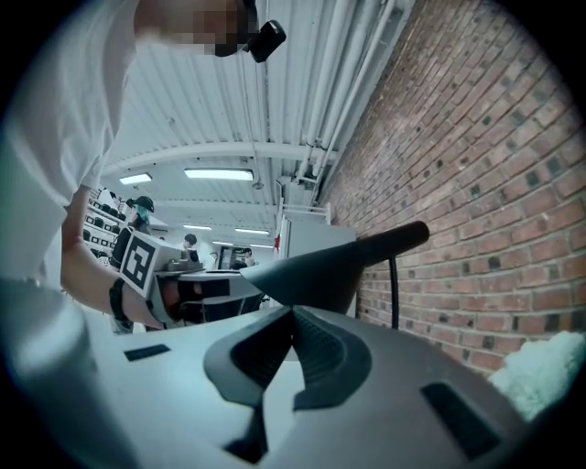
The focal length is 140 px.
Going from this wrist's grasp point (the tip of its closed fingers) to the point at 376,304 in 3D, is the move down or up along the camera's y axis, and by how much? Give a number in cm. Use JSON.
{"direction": "down", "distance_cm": 36.9}

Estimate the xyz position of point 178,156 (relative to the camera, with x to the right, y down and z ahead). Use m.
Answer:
(-1.896, -1.278, 1.670)

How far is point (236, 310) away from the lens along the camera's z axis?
0.557 ft

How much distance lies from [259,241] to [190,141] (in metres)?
3.033

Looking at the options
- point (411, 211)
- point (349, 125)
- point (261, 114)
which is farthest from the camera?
point (261, 114)

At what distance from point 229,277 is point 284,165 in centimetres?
243.6

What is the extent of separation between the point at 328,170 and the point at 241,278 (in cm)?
225.8

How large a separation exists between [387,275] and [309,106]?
6.028 feet

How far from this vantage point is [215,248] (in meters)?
4.102

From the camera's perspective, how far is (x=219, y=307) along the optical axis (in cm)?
15.7

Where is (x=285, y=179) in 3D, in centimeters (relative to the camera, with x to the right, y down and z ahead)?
(-16.9, -94.9, 229.6)

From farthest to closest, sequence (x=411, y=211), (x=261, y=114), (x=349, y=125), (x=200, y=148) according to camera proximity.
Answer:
1. (x=200, y=148)
2. (x=261, y=114)
3. (x=349, y=125)
4. (x=411, y=211)

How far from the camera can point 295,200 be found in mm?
2660

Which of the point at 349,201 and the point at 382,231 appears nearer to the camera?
the point at 382,231

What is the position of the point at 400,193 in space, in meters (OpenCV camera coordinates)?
(0.566, -0.221, 0.622)

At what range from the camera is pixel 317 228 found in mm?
949

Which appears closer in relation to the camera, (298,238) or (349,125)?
(298,238)

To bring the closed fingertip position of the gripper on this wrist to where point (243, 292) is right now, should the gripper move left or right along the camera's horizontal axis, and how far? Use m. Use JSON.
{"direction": "left", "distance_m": 0.052}

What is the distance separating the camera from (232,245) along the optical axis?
4139mm

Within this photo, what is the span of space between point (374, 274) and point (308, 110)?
1827 millimetres

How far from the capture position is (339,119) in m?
1.041

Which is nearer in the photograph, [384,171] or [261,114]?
[384,171]

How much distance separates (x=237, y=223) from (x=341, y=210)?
11.378ft

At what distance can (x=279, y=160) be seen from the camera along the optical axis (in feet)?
6.989

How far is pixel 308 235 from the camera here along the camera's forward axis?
0.926 metres

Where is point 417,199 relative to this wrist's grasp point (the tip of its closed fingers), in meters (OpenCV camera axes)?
(0.576, -0.218, 0.400)

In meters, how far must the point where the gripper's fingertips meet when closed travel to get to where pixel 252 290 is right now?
0.061
